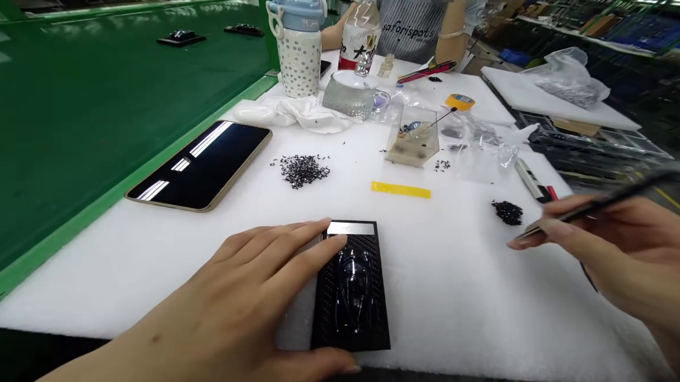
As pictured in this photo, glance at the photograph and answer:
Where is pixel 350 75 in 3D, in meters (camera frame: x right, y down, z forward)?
(0.018, -0.247, 0.279)

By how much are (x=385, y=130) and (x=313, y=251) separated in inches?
11.19

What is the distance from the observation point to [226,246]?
5.80 inches

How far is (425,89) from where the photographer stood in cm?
45.5

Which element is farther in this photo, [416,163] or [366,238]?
[416,163]

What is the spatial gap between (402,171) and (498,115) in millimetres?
414

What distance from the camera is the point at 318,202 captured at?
0.678 ft

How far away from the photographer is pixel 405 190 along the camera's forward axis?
0.24 metres

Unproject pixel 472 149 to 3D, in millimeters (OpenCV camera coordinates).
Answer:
(218, -90, 285)

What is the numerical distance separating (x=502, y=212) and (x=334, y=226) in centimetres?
22.6

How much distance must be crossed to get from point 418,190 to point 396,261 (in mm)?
119

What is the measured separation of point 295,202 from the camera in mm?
202

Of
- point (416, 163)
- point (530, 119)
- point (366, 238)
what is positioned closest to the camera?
point (366, 238)

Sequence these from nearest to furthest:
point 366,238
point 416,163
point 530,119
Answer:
point 366,238 → point 416,163 → point 530,119

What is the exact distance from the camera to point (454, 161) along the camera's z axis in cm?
28.5

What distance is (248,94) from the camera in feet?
1.20

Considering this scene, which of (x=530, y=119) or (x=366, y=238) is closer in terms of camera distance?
(x=366, y=238)

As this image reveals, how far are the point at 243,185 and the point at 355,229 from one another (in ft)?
0.46

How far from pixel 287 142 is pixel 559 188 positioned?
442mm

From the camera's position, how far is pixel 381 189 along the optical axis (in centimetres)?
23.2

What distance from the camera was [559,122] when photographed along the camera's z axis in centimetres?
49.8

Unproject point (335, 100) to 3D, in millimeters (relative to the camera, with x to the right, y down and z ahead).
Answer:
(-7, -214, 312)
